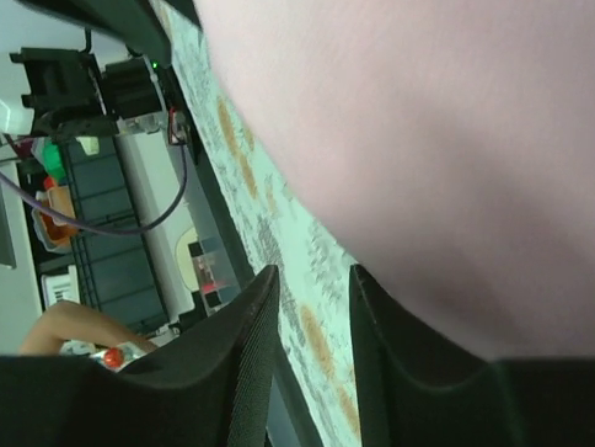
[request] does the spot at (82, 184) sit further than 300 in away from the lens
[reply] No
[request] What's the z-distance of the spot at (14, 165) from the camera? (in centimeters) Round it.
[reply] Approx. 275 cm
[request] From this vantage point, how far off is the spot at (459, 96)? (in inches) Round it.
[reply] Approx. 3 in
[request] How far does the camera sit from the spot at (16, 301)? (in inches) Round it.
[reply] Approx. 102 in
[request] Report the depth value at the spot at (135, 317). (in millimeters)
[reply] Approx. 2371 mm
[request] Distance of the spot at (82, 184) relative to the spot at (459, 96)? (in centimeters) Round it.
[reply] Approx. 284 cm
